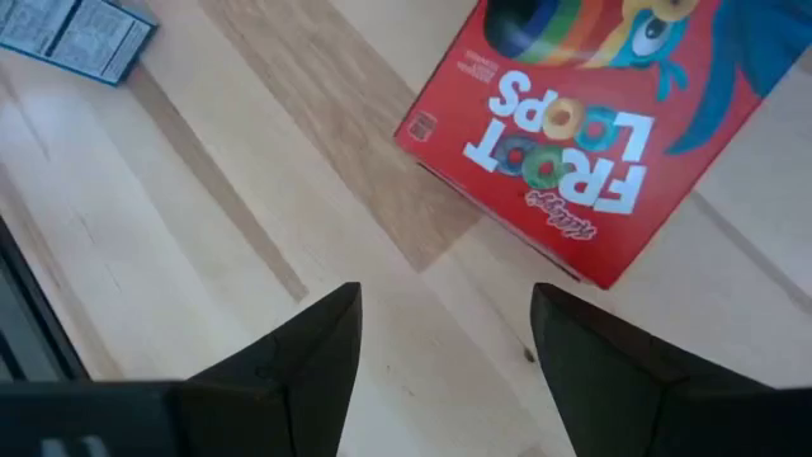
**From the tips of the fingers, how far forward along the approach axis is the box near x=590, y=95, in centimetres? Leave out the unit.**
1.3

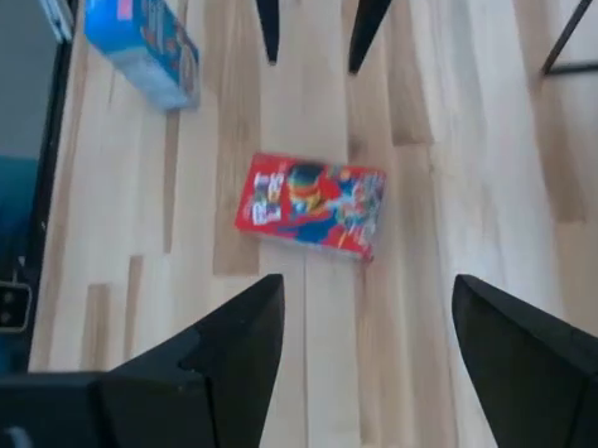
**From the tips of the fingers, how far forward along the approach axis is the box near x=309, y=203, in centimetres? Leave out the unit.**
23.5

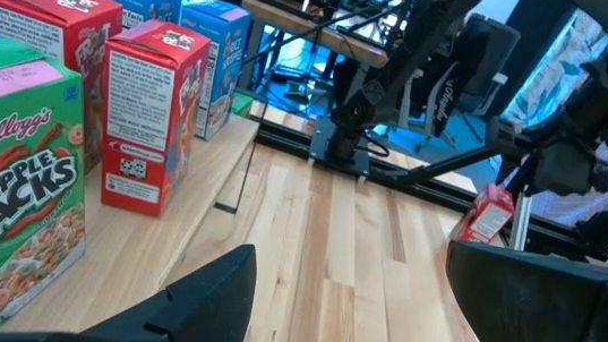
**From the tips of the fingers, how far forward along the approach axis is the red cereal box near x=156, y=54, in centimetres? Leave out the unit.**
13.0

